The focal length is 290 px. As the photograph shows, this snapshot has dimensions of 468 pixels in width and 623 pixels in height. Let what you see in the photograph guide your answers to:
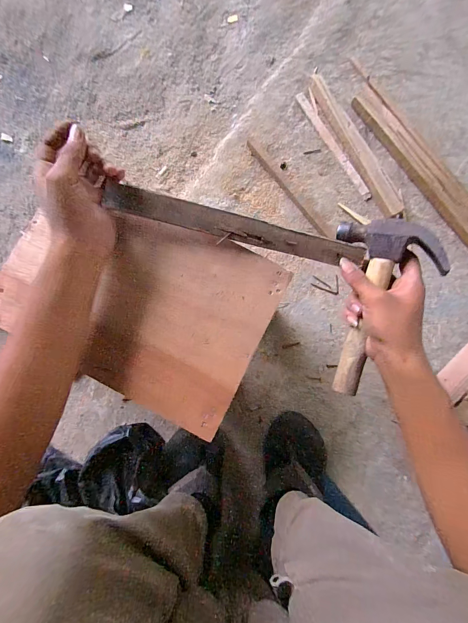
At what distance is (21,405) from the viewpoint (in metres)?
0.272

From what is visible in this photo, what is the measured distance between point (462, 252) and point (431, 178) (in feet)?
0.525

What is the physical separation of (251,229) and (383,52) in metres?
0.637

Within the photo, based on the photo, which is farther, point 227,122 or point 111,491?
point 227,122

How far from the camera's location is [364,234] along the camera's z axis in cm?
35.2

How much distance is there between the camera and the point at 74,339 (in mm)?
315

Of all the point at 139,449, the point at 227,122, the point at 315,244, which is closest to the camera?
the point at 315,244

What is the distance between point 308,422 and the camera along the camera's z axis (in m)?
0.531

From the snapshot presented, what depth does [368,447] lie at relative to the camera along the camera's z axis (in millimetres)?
533

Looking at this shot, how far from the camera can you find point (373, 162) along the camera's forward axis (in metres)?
0.583

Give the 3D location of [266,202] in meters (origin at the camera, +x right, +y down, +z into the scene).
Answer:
(0.067, -0.225, 0.600)

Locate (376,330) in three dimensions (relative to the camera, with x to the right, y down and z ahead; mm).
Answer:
(154, 20, 315)

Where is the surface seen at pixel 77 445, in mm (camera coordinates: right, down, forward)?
(-288, 247, 536)

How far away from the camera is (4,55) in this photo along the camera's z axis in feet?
2.127

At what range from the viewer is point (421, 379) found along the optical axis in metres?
0.289

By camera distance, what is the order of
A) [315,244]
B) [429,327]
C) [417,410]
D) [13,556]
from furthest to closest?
1. [429,327]
2. [315,244]
3. [417,410]
4. [13,556]

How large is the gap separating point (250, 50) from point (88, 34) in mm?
367

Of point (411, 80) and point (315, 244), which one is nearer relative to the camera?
point (315, 244)

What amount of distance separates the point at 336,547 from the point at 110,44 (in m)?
0.983

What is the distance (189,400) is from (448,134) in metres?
0.754

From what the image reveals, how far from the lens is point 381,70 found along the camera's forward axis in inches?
25.05

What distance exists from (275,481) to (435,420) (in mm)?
315

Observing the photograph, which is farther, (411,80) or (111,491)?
(411,80)
